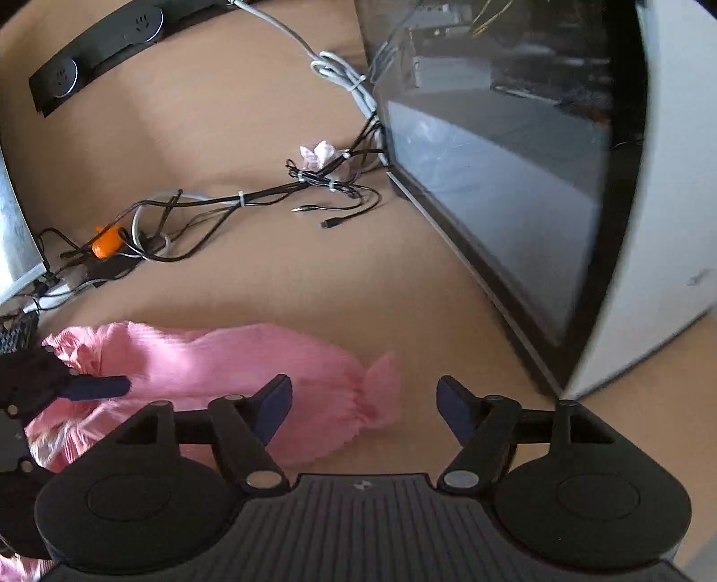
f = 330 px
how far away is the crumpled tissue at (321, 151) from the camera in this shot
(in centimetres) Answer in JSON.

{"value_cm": 41.1}

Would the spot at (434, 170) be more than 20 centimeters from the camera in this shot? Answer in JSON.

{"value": true}

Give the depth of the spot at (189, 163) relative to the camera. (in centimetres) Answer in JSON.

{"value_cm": 40.4}

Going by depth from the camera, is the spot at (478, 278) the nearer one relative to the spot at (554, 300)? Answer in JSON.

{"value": false}

